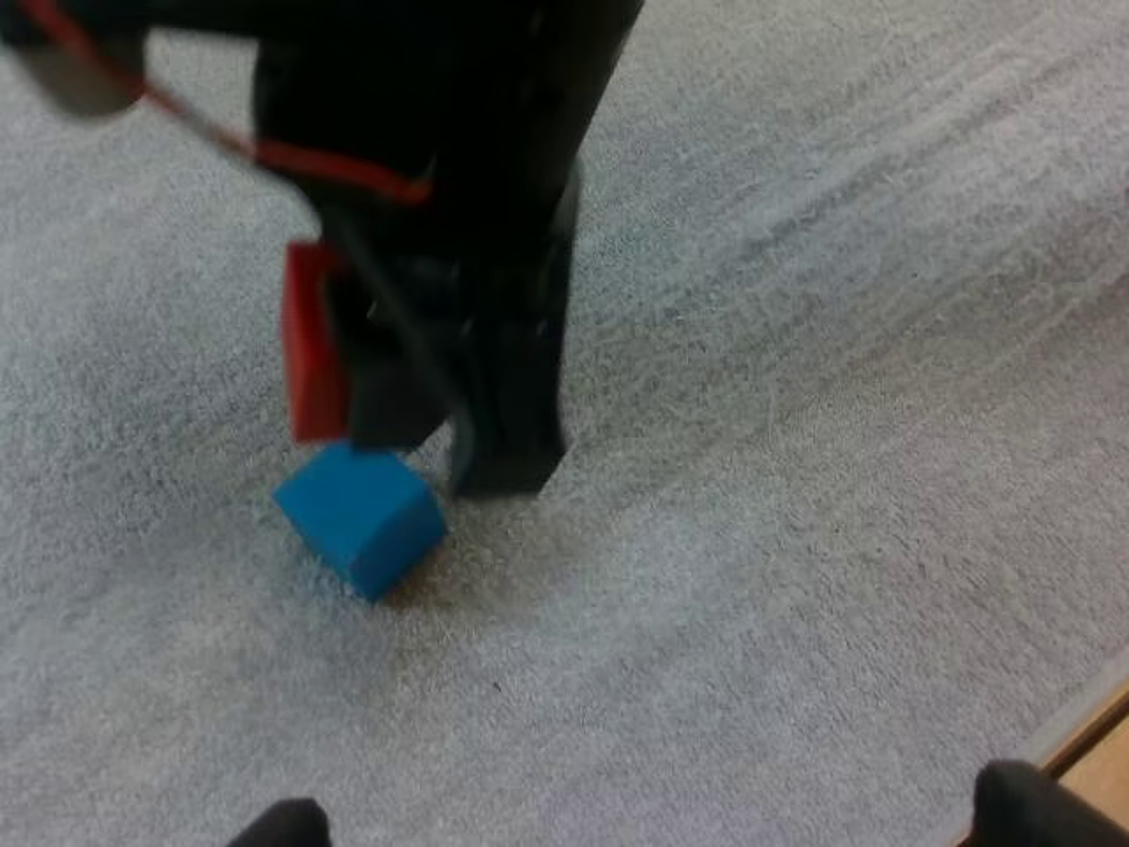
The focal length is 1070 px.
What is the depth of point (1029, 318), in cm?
34.3
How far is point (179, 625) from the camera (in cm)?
29.9
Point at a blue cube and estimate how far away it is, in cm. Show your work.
Location: (358, 507)
Opposite edges: (315, 457), (411, 563)
Span in pixels = √((411 - 315)² + (563 - 457)²) = 143 px
True span ≈ 4.0 cm
Distance = focal length × true span / span in pixels = 1070 × 4.0 / 143 = 29.9 cm
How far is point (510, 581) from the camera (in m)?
0.30
